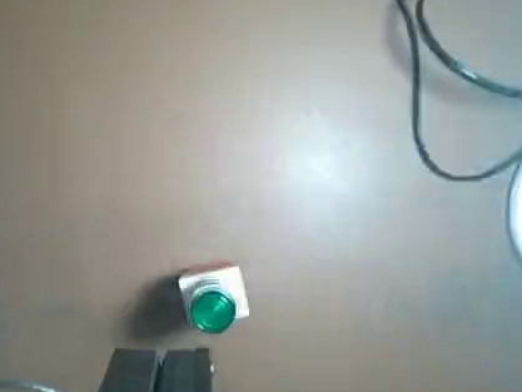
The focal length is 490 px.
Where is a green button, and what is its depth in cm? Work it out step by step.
Position in the image: (212, 311)
Opposite edges: (189, 311), (234, 311)
Size in pixels = 234 - 189 = 45 px
True size ≈ 2.4 cm
Depth = focal length * true size / size in pixels = 490 * 2.4 / 45 = 26.1 cm
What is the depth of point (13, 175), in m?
0.333
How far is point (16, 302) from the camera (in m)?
0.340
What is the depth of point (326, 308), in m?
0.333
